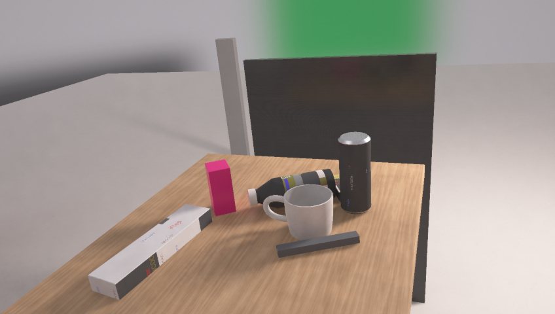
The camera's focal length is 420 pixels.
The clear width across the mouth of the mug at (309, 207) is 0.074 meters.
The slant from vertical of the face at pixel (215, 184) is 0°.
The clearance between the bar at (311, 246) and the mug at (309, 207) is 0.009 meters.
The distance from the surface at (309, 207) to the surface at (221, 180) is 0.186 meters.
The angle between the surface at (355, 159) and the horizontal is 90°.
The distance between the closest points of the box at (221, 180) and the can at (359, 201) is 0.189 meters.
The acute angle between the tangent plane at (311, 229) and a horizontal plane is 84°.
